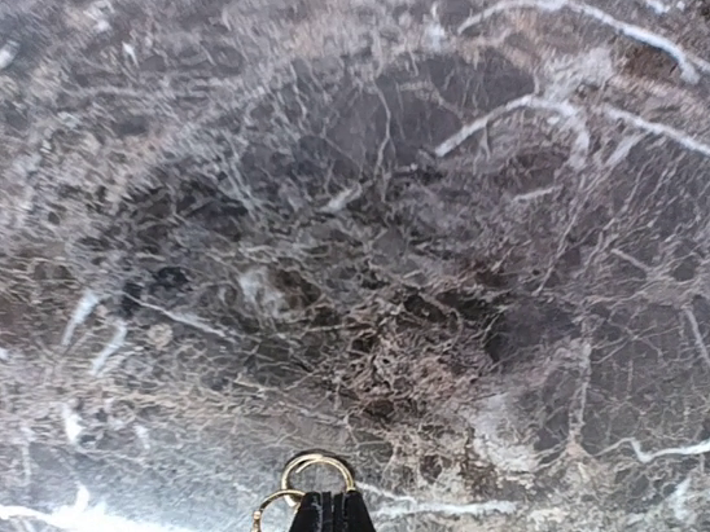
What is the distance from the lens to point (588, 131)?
0.448 feet

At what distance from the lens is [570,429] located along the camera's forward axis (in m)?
0.131

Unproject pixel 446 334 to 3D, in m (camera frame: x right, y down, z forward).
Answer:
(0.028, 0.021, 0.133)

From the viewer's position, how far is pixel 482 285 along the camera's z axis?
0.134m

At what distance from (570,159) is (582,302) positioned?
0.048 m

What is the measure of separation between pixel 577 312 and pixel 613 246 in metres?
0.027

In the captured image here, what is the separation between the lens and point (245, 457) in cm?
13.1

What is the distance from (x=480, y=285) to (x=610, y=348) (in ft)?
0.174

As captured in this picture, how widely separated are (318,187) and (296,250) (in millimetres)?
21

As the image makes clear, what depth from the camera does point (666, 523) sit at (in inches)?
5.01

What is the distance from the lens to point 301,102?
0.138 meters

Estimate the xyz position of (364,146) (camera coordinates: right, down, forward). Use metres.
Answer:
(0.003, -0.037, 0.136)

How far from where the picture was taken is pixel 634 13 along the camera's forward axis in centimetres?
14.0

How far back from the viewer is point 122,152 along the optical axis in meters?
0.137
